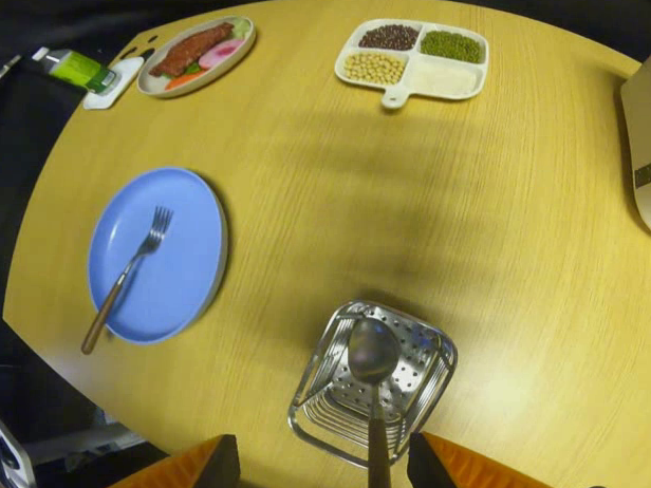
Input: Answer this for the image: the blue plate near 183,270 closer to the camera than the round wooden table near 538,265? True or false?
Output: false
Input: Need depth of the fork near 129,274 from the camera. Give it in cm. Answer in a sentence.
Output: From the viewpoint of this photo, the fork near 129,274 is 36.0 cm away.
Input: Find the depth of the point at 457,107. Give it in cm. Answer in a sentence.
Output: The estimated depth of the point at 457,107 from the camera is 30.7 cm.
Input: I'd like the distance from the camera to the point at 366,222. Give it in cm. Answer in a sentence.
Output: In this image, the depth of the point at 366,222 is roughly 30.2 cm.
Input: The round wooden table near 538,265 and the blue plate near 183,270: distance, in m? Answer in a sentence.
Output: The distance separating the round wooden table near 538,265 and the blue plate near 183,270 is roughly 0.335 m.
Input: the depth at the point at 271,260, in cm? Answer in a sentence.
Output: The point at 271,260 sits 31.9 cm from the camera.
